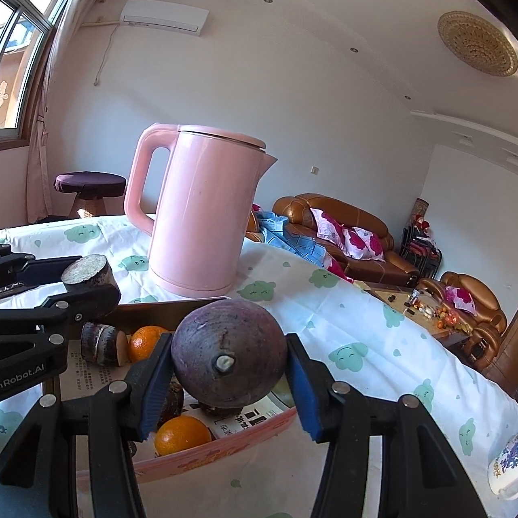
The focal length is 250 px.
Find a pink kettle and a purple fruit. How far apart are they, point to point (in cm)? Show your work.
Pink kettle: at (216, 168), depth ≈ 27.6 cm
Purple fruit: at (229, 347), depth ≈ 8.8 cm
Difference across the image ≈ 15.3 cm
Depth difference = 27.6 - 8.8 = 18.8 cm
Straight-line distance = sqrt(difference across the image^2 + depth difference^2) = sqrt(15.3^2 + 18.8^2) = 24.2 cm
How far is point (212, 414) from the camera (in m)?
0.180
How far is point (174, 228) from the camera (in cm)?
31.7
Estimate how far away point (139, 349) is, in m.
0.197
